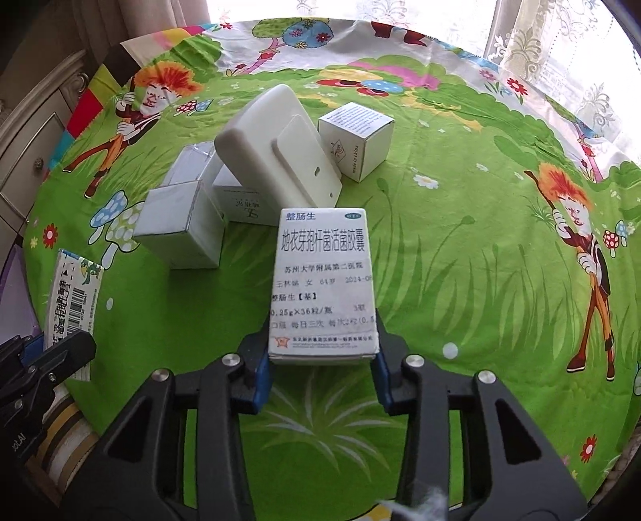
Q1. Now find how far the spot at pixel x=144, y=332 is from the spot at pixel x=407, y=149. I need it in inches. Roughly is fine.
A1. 10 inches

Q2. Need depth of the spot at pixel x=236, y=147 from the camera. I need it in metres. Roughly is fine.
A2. 0.10 metres

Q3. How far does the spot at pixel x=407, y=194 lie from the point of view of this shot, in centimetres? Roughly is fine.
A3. 17 centimetres

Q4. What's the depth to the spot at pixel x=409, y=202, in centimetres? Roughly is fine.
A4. 17 centimetres

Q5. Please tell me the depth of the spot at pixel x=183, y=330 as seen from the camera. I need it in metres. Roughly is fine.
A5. 0.12 metres

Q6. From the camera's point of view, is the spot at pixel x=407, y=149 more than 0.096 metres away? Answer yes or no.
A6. yes

